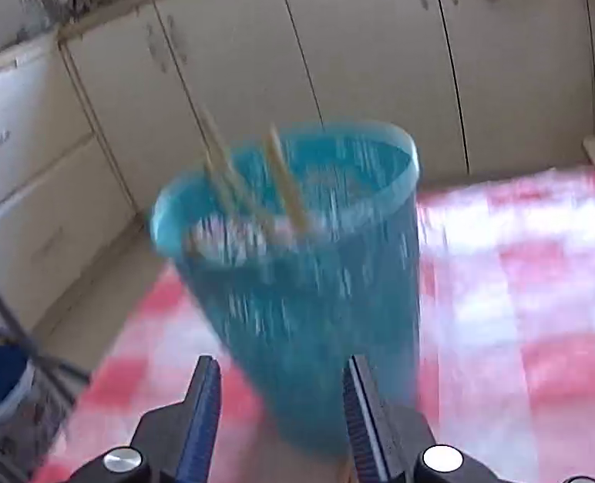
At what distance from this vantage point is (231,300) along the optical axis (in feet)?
0.65

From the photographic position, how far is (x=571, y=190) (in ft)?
1.35

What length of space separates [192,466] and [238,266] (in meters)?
0.11

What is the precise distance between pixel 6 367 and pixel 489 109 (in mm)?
1213

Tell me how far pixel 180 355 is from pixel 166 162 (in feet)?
3.98

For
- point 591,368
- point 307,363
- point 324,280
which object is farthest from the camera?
point 591,368

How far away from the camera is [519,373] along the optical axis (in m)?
0.28

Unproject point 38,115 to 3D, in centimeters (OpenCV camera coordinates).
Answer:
(-77.5, -38.7, 124.3)

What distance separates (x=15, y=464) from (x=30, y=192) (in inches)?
31.71

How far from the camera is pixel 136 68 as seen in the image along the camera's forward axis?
51.66 inches

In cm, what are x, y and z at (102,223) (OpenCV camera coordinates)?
(-64.7, -6.2, 148.4)

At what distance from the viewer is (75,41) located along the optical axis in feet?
4.27

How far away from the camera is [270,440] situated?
0.29m

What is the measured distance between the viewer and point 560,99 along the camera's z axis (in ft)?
3.40

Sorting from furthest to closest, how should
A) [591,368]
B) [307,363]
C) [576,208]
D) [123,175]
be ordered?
1. [123,175]
2. [576,208]
3. [591,368]
4. [307,363]

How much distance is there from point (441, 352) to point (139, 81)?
1.31 metres

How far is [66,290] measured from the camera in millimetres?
1323

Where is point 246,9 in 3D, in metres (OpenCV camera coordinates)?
(-0.130, -0.609, 1.136)

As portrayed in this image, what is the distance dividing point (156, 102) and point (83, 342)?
0.74 m

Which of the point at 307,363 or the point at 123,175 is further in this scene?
the point at 123,175

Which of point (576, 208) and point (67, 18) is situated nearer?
point (576, 208)

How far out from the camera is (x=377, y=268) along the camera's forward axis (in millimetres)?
199

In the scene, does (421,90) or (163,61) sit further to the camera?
(163,61)
